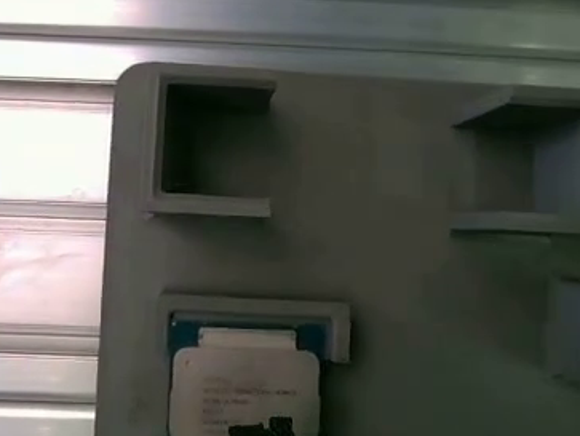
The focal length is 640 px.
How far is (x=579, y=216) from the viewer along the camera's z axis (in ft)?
0.61

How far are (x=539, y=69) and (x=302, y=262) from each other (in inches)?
4.08

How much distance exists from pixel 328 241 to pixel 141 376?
0.07 metres

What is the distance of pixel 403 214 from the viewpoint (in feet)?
0.68

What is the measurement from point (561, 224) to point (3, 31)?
17.7 cm

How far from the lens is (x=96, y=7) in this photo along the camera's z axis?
7.92 inches

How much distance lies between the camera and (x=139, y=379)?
0.20 meters

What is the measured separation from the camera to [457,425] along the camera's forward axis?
0.684 ft

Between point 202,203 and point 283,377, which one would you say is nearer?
point 202,203

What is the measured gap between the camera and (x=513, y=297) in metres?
0.21

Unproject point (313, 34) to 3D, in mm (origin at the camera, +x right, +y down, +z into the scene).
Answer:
(8, -61, 210)

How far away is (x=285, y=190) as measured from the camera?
7.92 inches

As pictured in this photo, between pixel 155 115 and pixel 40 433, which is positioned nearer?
pixel 155 115

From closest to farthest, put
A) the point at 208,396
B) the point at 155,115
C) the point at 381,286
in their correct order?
the point at 155,115 → the point at 208,396 → the point at 381,286

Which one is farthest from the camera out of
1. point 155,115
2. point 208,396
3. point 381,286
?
point 381,286

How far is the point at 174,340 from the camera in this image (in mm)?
185

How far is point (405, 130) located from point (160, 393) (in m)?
0.11

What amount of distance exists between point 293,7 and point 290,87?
0.096 ft

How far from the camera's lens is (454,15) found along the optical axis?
217 millimetres

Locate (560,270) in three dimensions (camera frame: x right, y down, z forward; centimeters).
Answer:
(8.6, 1.7, 21.3)

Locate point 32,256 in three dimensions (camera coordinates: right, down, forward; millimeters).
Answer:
(-83, 12, 198)

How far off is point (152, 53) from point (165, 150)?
0.06 meters

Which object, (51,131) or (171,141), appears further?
(51,131)
